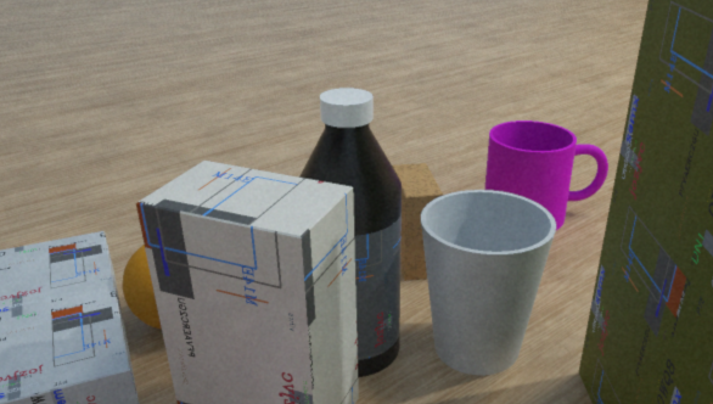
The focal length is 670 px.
From the camera, how far is the spot at x=448, y=170 in m? Answer: Its depth is about 0.731 metres.
In this picture, how far from the camera is the box at x=44, y=338 in m? Answer: Estimated at 0.426 metres.
Tell me the distance from the viewpoint to the mug at x=539, y=167. Use m. Answer: That's 0.570 metres.
Which lies at a shorter distance from the camera: the spot at x=296, y=67 or the cup at x=483, y=282? Answer: That's the cup at x=483, y=282.
Of the spot at x=341, y=106 and the spot at x=498, y=77, which lies nearer to the camera? Answer: I'd say the spot at x=341, y=106.
